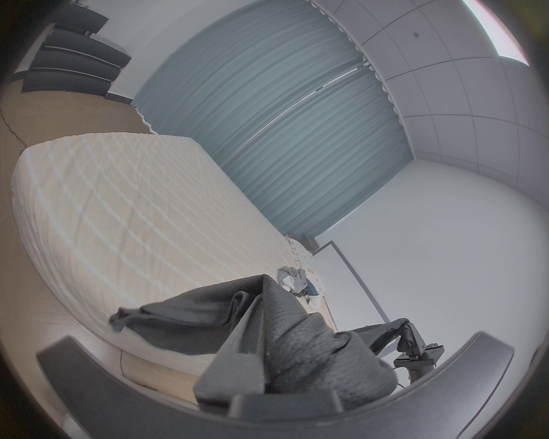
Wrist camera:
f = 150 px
Relative to the camera, the point at [362, 301] is deeper than the point at [157, 228] by 2.3 feet.
Relative to the camera, the point at [367, 231] is deeper than the point at [254, 253] by 2.6 feet.
Relative to the camera, the point at [237, 125] is deeper than the point at [402, 235] by 0.8 feet.
Relative to the camera, the point at [342, 294] sits at a depth of 4.3 feet.
The distance separating the point at [367, 231] and the point at [362, 301] is roughly 3.0 feet.
